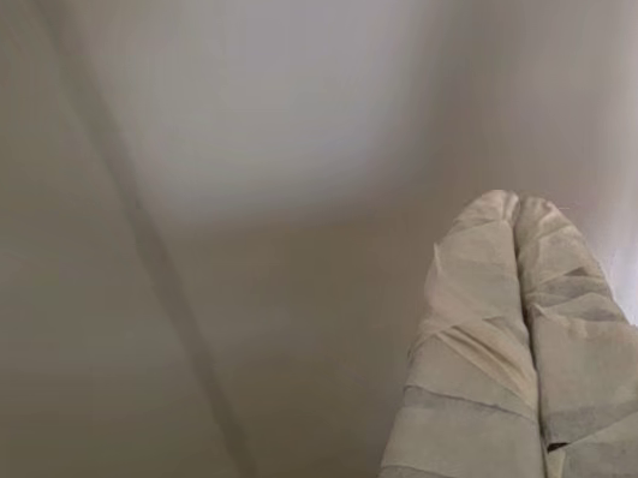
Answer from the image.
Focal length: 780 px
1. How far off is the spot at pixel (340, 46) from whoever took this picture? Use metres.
approx. 0.576 m
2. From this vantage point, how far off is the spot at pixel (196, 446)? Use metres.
approx. 0.921 m
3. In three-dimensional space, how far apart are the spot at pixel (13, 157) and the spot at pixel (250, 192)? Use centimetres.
approx. 17.1 cm
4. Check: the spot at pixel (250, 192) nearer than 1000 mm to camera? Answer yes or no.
yes
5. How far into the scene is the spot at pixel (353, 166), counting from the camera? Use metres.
approx. 0.660 m
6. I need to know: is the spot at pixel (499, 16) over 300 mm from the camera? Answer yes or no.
yes
